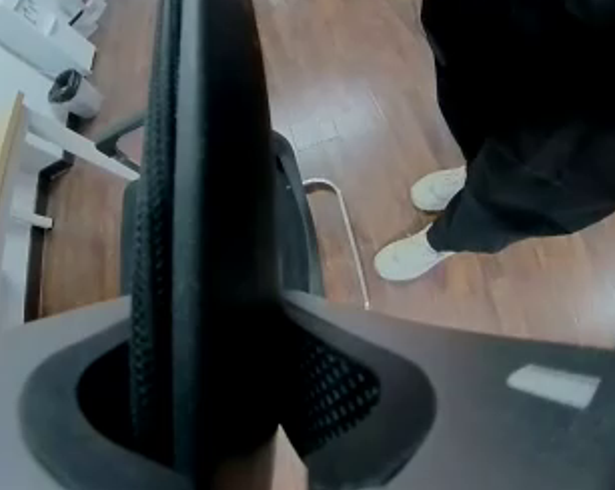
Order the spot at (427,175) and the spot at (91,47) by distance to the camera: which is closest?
spot at (427,175)
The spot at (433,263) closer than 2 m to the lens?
yep
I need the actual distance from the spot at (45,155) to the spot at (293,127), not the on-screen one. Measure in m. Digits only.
1.501
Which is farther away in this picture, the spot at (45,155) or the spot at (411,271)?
spot at (45,155)
